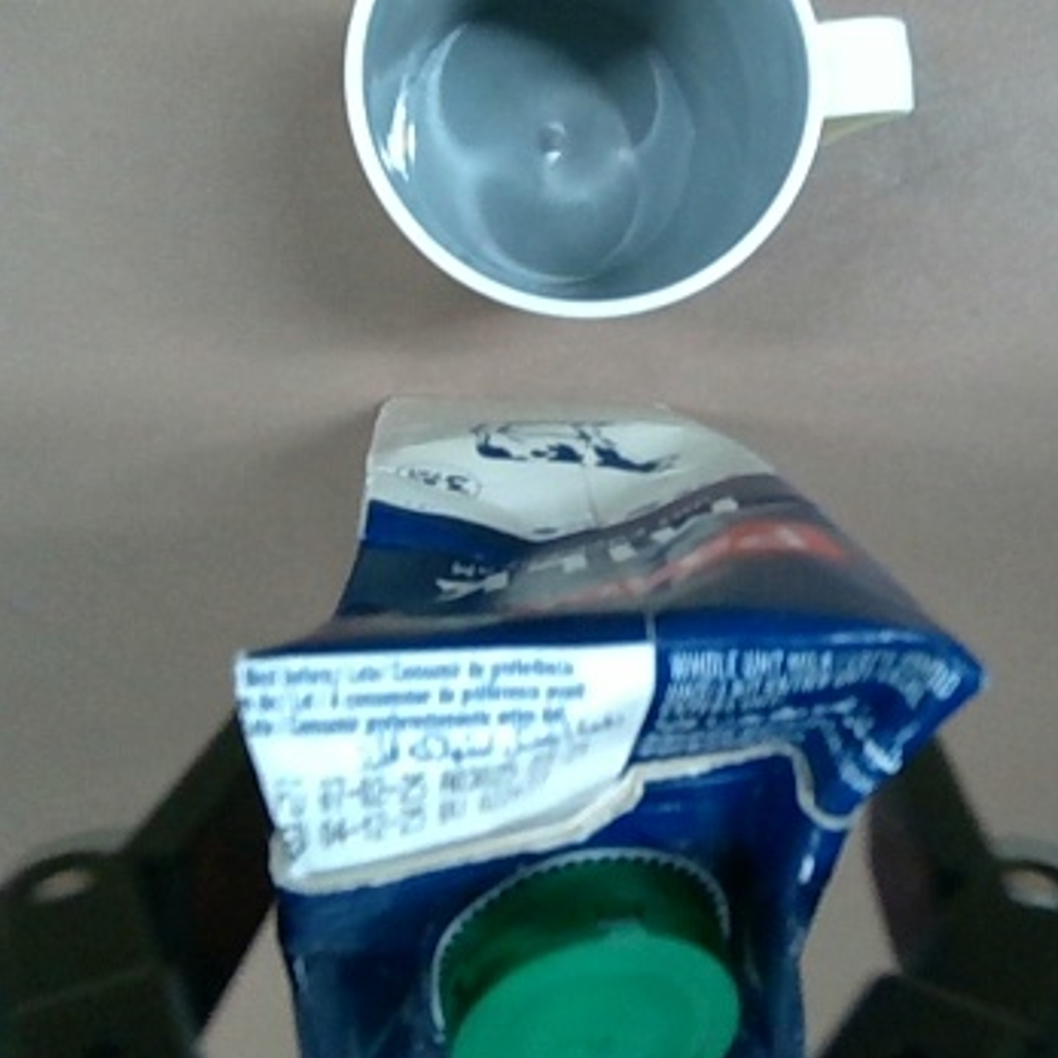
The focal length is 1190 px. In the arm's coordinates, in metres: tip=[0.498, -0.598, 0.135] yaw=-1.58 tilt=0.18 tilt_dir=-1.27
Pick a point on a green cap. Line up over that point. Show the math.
Green cap: pixel (589, 965)
Going straight down, the gripper lands at: (581, 801)
Error right in the picture ~ -0.004 m
Error up in the picture ~ 0.005 m, after correcting for the viewing angle (in raw pixels, the point is below the landing spot)
Picture right, in the arm's axes = (cos(yaw), sin(yaw)) = (cos(-1.58), sin(-1.58)) = (-0.009, -1.000)
Picture up, in the arm's axes = (-sin(yaw), cos(yaw)) = (1.000, -0.009)
Move = error right * picture right + error up * picture up = -0.004 * (-0.009, -1.000) + 0.005 * (1.000, -0.009) = (0.005, 0.004) m
Goal = tip + move = (0.498, -0.598) + (0.005, 0.004) = (0.503, -0.594) m
Length of the move = sqrt(0.005**2 + 0.004**2) = 0.006 m
Lined up to begin with (within 0.02 m)? 0.006 < 0.02, so yes
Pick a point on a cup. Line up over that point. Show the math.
Cup: pixel (602, 83)
Going straight down, the gripper lands at: (581, 801)
Error right in the picture ~ 0.021 m
Error up in the picture ~ 0.123 m
Picture right, in the arm's axes = (cos(yaw), sin(yaw)) = (cos(-1.58), sin(-1.58)) = (-0.009, -1.000)
Picture up, in the arm's axes = (-sin(yaw), cos(yaw)) = (1.000, -0.009)
Move = error right * picture right + error up * picture up = 0.021 * (-0.009, -1.000) + 0.123 * (1.000, -0.009) = (0.123, -0.022) m
Goal = tip + move = (0.498, -0.598) + (0.123, -0.022) = (0.621, -0.620) m
Length of the move = sqrt(0.123**2 + (-0.022)**2) = 0.125 m
Lined up to begin with (within 0.02 m)? 0.125 >= 0.02, so no
